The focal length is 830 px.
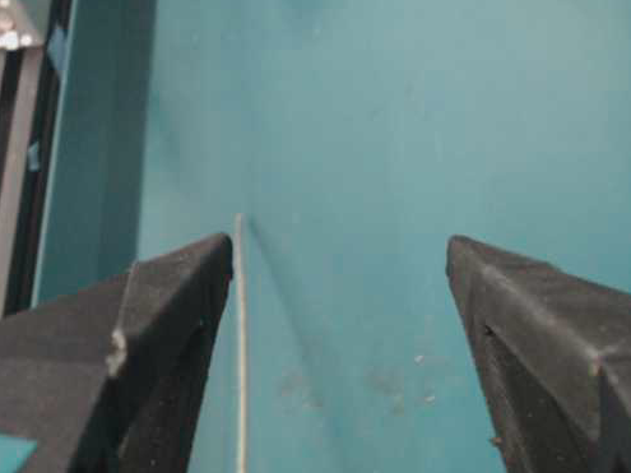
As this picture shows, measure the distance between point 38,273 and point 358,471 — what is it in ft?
0.421

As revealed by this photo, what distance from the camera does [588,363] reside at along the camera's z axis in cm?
8.5

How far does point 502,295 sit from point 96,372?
0.058 meters

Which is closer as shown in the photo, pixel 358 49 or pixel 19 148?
pixel 19 148

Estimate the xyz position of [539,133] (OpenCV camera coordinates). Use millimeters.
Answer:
(82, -38, 302)

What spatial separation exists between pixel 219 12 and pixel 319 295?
0.427 ft

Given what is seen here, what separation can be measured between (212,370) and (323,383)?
0.119 feet

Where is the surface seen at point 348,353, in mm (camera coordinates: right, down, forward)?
(11, 38, 271)

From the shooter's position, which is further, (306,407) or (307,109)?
(307,109)

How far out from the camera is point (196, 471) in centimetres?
25.7

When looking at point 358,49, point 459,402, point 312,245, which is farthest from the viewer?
point 358,49

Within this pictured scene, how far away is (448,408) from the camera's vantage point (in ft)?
0.857

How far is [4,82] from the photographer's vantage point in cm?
28.1

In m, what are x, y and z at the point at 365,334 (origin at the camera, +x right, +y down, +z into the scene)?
(0.016, 0.032, 0.274)

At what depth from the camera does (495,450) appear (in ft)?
0.833

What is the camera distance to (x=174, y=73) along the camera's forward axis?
0.323 metres

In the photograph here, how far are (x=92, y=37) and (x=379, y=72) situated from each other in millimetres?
116

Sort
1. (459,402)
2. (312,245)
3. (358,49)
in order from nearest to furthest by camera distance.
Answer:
(459,402), (312,245), (358,49)

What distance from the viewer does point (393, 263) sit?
284mm

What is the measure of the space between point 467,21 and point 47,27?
15.9cm

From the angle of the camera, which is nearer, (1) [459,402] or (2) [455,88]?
(1) [459,402]

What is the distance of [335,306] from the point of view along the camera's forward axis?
279 millimetres

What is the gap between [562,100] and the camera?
0.307 meters
